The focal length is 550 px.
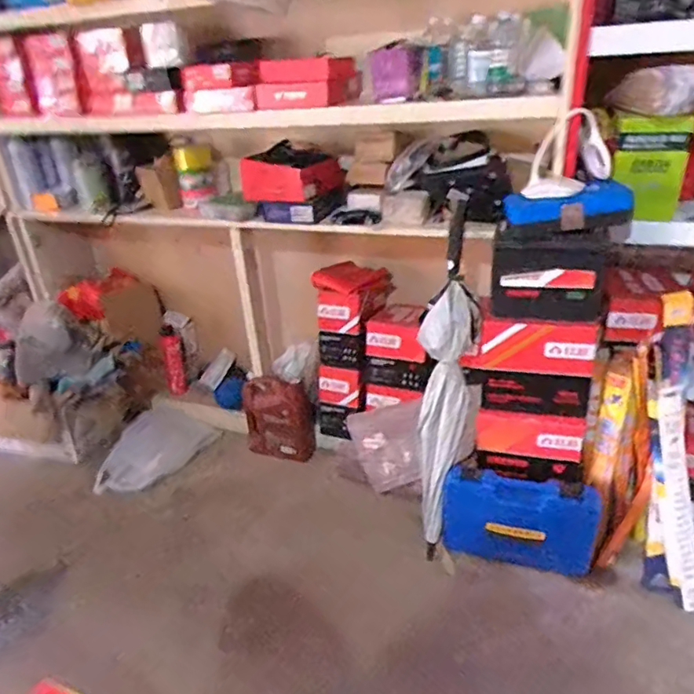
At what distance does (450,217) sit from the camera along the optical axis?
143.1cm

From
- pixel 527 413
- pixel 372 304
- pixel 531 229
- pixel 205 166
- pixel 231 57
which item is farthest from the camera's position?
pixel 205 166

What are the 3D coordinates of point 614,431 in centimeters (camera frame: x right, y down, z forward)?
(65.9, 20.8, 136.0)

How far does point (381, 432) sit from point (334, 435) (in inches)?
8.39

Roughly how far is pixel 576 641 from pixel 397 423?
0.77m

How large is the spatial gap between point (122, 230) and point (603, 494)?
6.105 ft

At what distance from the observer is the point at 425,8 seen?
1614 mm

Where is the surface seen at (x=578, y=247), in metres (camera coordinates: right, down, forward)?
(0.509, -0.218, 1.213)

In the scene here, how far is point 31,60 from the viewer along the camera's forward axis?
1884 mm

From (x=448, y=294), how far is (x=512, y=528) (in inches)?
25.09

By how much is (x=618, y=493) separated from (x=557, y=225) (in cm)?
71.6

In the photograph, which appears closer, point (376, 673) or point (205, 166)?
point (376, 673)

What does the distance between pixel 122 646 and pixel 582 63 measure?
1961mm

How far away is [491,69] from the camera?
53.89 inches

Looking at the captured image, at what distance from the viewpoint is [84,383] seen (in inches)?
79.77

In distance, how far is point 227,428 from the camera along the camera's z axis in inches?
83.90

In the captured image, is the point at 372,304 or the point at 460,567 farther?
the point at 372,304

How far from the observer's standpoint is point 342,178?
164.0 centimetres

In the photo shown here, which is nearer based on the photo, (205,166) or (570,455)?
(570,455)

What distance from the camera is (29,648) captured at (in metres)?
1.59

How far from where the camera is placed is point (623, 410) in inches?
52.37

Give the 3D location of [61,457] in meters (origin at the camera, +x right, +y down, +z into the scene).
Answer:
(-1.126, 0.435, 2.176)

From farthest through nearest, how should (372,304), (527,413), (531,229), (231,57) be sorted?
1. (372,304)
2. (231,57)
3. (527,413)
4. (531,229)
